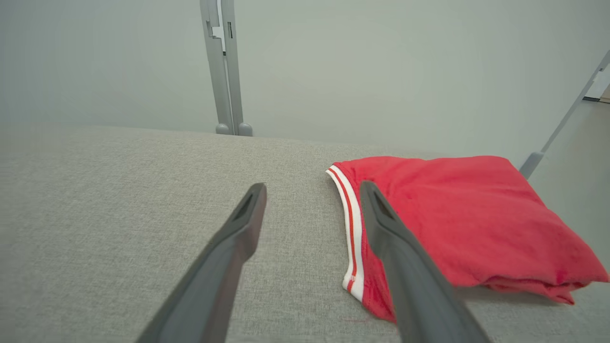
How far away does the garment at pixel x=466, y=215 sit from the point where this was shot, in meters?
0.195 m
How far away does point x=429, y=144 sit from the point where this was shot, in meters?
0.725 m
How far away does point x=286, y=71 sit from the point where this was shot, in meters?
0.622 m
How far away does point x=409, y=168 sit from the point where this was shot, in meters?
0.248 m
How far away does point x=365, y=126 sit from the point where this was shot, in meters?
0.700 m
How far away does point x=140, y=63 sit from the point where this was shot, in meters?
0.607 m
